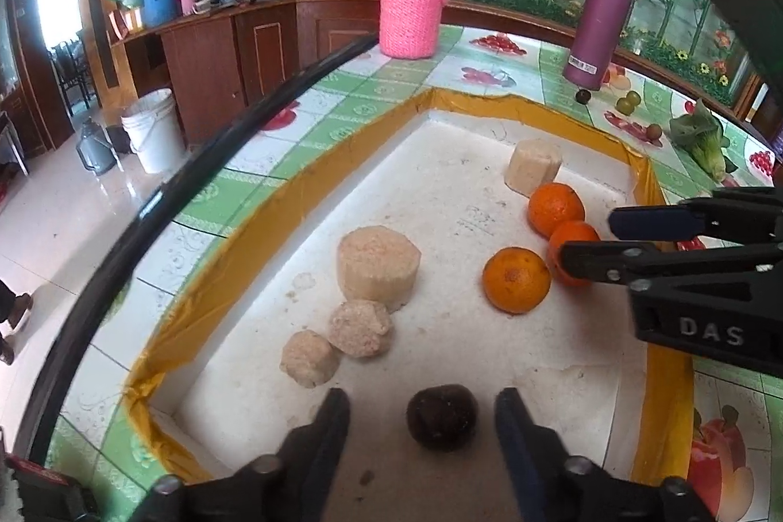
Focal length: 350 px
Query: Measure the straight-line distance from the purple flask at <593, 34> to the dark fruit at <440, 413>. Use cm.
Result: 52.6 centimeters.
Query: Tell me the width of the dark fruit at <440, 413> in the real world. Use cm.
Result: 2.5 centimeters.
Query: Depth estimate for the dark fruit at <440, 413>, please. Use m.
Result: 0.120 meters.
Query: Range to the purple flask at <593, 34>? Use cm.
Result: 34.0 centimeters.
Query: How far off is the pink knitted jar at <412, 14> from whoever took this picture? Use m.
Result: 0.317 meters.
